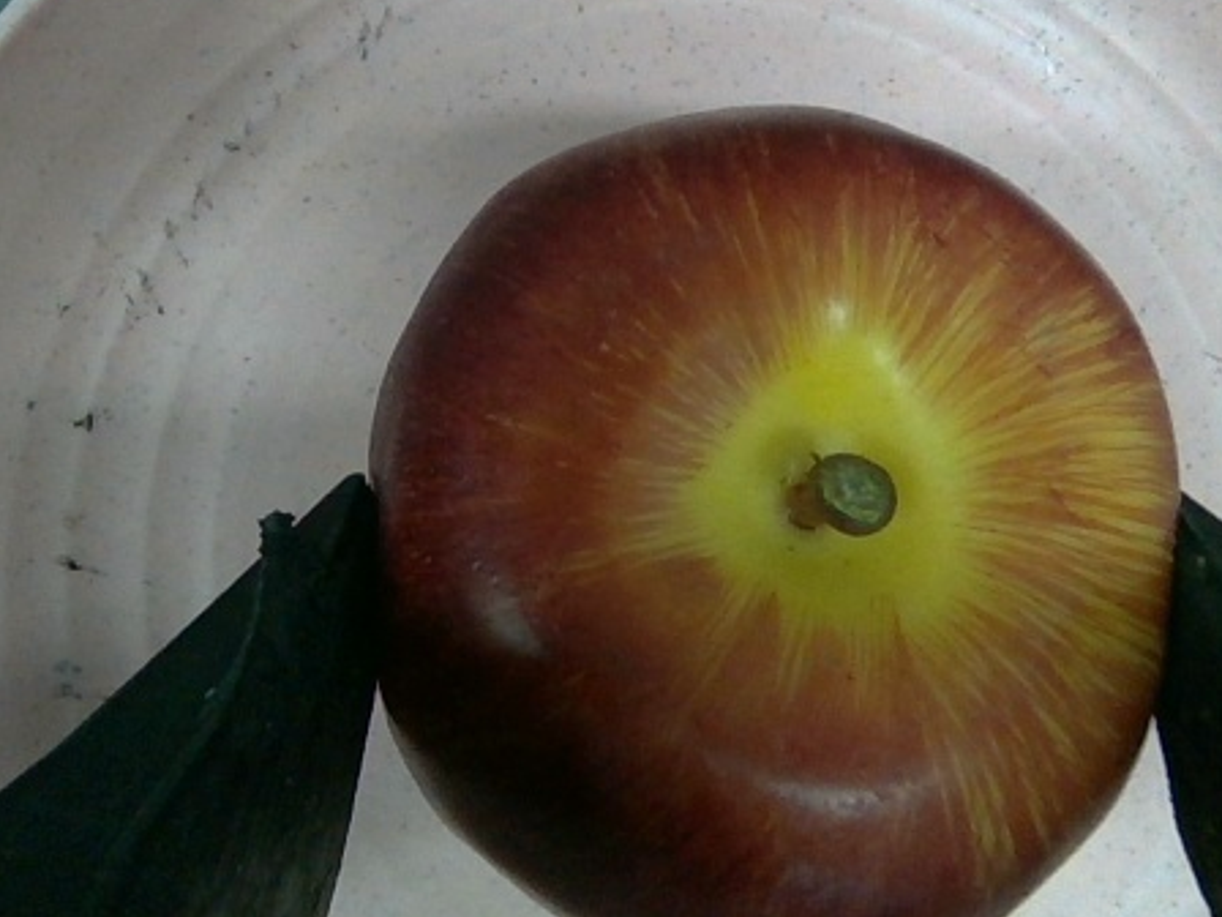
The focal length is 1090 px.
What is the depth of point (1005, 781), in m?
0.081
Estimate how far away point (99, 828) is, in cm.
6.1
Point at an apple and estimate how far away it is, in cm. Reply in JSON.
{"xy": [773, 446], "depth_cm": 8.4}
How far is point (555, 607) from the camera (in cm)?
8.1
